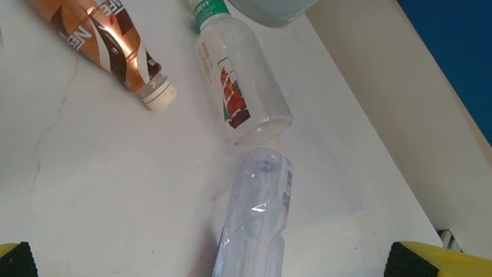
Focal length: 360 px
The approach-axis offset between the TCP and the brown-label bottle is 232 millimetres.
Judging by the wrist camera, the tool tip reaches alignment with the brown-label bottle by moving up.
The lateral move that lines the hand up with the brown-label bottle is 91 millimetres to the left.
